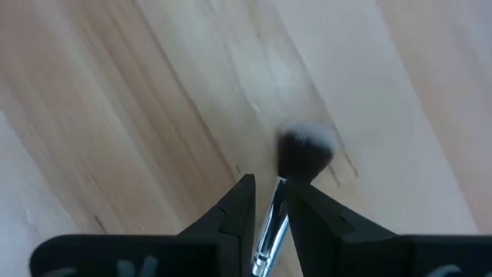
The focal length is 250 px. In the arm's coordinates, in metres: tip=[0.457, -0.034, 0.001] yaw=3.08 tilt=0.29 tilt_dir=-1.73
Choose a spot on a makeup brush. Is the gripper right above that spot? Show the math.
Makeup brush: pixel (295, 165)
Going straight down, the gripper lands at: (268, 177)
Gap right in the picture: about 0.013 m
Gap up in the picture: about 0.006 m
Picture right, in the arm's axes = (cos(yaw), sin(yaw)) = (cos(3.08), sin(3.08)) = (-0.998, 0.062)
Picture up, in the arm's axes = (-sin(yaw), cos(yaw)) = (-0.062, -0.998)
Move = gap right * picture right + gap up * picture up = 0.013 * (-0.998, 0.062) + 0.006 * (-0.062, -0.998) = (-0.013, -0.005) m
Goal = tip + move = (0.457, -0.034) + (-0.013, -0.005) = (0.444, -0.039) m
Length of the move = sqrt((-0.013)^2 + (-0.005)^2) = 0.014 m
Lined up (within 0.02 m)? 0.014 < 0.02, so yes
